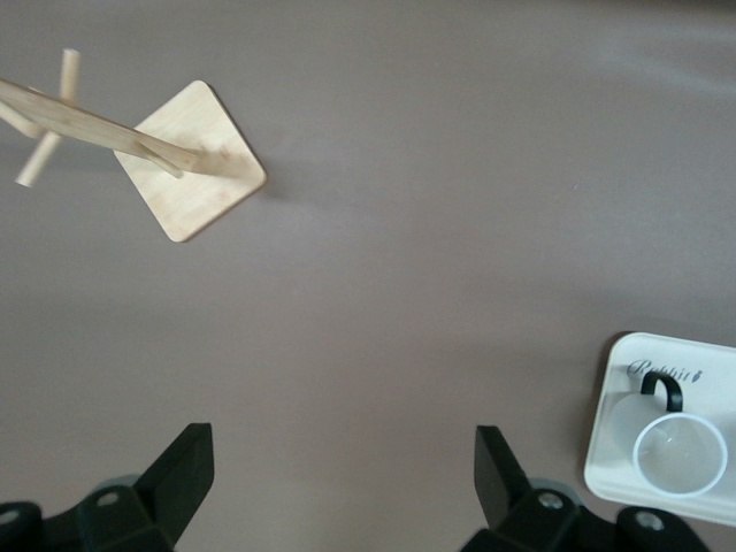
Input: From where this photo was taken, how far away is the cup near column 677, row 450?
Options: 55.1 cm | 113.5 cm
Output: 55.1 cm
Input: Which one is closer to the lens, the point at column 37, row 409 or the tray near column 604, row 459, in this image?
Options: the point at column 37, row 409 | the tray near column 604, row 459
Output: the tray near column 604, row 459
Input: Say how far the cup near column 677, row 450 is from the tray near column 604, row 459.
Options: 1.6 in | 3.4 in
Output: 3.4 in
